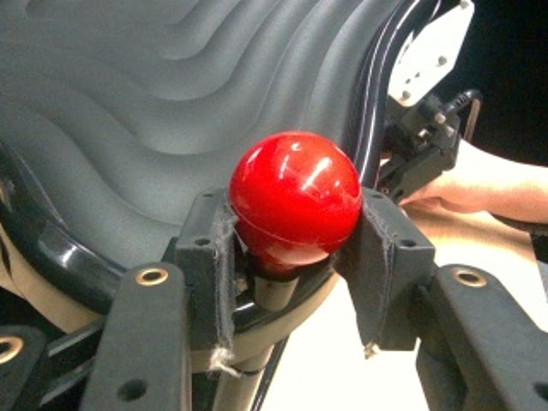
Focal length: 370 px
What is the direct line distance between the red knob at pixel (297, 201) and point (67, 300)? Tell me briefly. Roughly 2.4 in.
What is the direct line distance between point (408, 178) and point (291, 209)? Tell me briefly. Roughly 8.7 in.
What is the direct line distance between point (65, 256) and point (406, 367)? Tell me briefly. Roughly 8.2 in.
What is the direct line distance between point (363, 317) and point (293, 187)? Tell me briefly. Roughly 1.4 in.
how far away is the red knob at pixel (297, 201) from the camera in this shot
Tell me briefly. 3.3 in from the camera.
